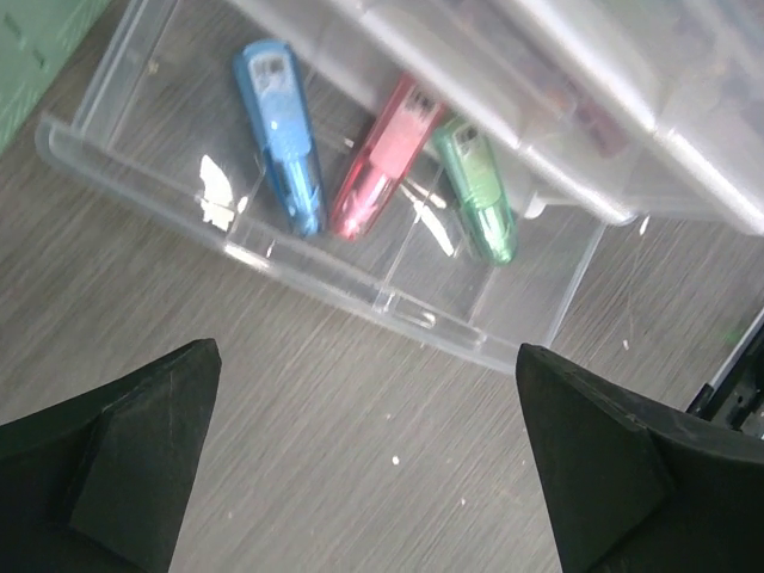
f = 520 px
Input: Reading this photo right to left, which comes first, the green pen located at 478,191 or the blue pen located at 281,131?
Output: the green pen
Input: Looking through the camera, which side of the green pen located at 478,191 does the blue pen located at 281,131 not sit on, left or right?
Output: right
